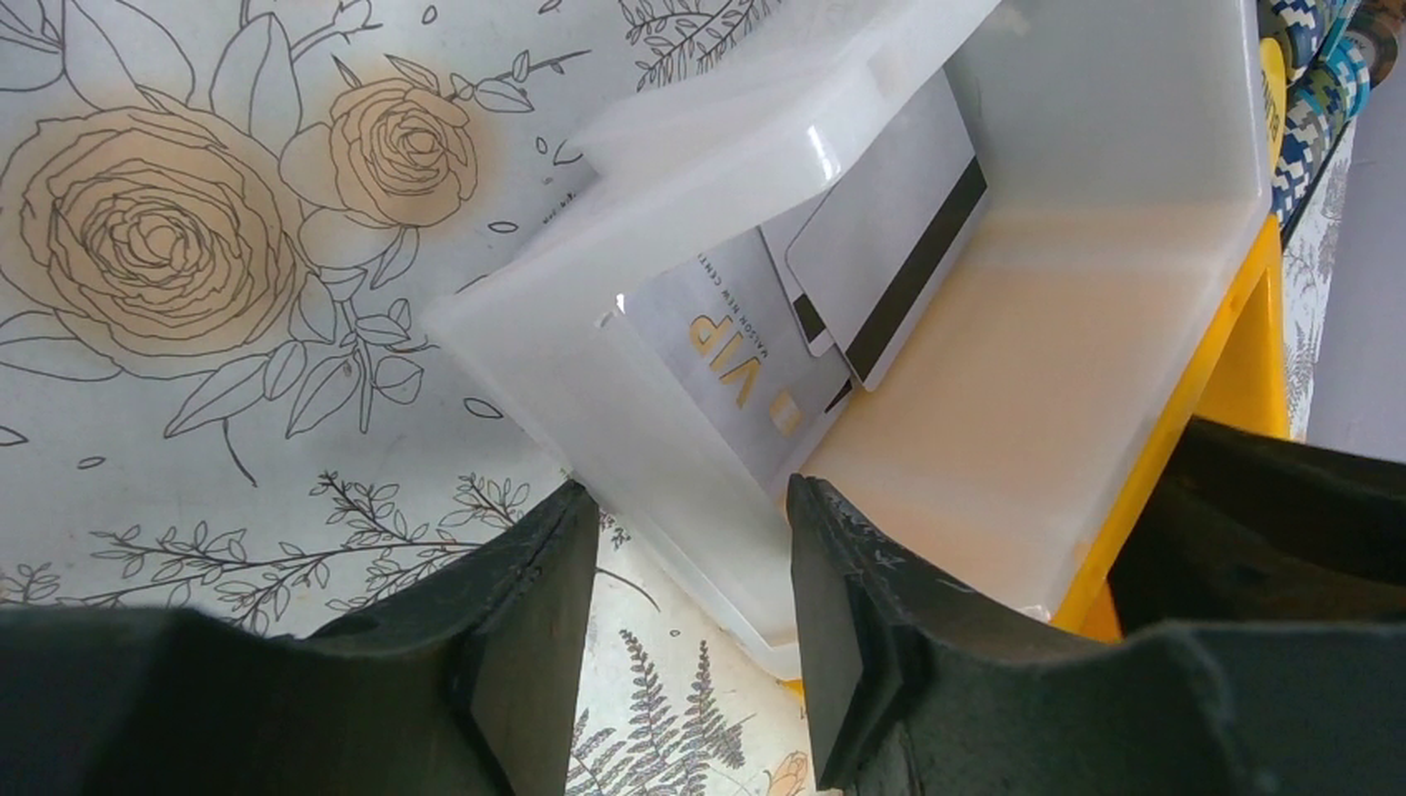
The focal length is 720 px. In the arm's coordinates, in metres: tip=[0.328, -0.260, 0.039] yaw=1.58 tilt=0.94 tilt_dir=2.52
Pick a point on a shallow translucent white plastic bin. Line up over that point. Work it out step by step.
Shallow translucent white plastic bin: at (979, 455)
Going straight down, the gripper lands at: (696, 495)
Offset right in the picture: about 0.074 m
Offset up in the picture: about 0.001 m
Picture right, in the arm's axes = (cos(yaw), sin(yaw)) = (cos(1.58), sin(1.58)) = (-0.009, 1.000)
Picture up, in the arm's axes = (-sin(yaw), cos(yaw)) = (-1.000, -0.009)
Move = offset right * picture right + offset up * picture up = 0.074 * (-0.009, 1.000) + 0.001 * (-1.000, -0.009) = (-0.002, 0.074) m
Goal = tip + move = (0.328, -0.260) + (-0.002, 0.074) = (0.326, -0.186) m
Distance to move = sqrt((-0.002)^2 + 0.074^2) = 0.074 m
Lined up already (within 0.02 m)? 0.074 >= 0.02, so no
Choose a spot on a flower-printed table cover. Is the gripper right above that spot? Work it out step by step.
Flower-printed table cover: at (290, 161)
Going straight down, the gripper lands at: (696, 495)
Offset right in the picture: about -0.065 m
Offset up in the picture: about 0.065 m
Picture right, in the arm's axes = (cos(yaw), sin(yaw)) = (cos(1.58), sin(1.58)) = (-0.009, 1.000)
Picture up, in the arm's axes = (-sin(yaw), cos(yaw)) = (-1.000, -0.009)
Move = offset right * picture right + offset up * picture up = -0.065 * (-0.009, 1.000) + 0.065 * (-1.000, -0.009) = (-0.064, -0.066) m
Goal = tip + move = (0.328, -0.260) + (-0.064, -0.066) = (0.264, -0.326) m
Distance to move = sqrt((-0.064)^2 + (-0.066)^2) = 0.092 m
Lined up (within 0.02 m)? 0.092 >= 0.02, so no
